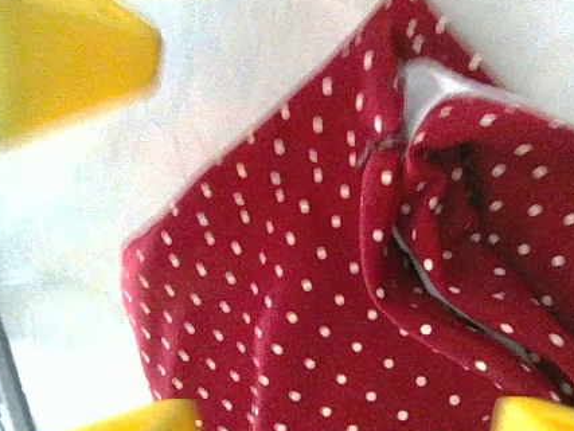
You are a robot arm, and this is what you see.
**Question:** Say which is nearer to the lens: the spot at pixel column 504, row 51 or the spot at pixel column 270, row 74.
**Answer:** the spot at pixel column 504, row 51

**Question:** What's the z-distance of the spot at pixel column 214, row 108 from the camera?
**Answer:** 272 mm

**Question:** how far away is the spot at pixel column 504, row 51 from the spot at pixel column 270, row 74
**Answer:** 110 mm

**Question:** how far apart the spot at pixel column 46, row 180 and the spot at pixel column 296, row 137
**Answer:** 273 mm

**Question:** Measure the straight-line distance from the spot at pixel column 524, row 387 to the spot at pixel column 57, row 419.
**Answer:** 324 mm

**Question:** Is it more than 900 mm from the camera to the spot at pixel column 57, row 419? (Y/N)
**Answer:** N

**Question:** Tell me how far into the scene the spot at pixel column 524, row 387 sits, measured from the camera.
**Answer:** 129 mm

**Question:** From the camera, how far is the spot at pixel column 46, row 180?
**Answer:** 389 mm

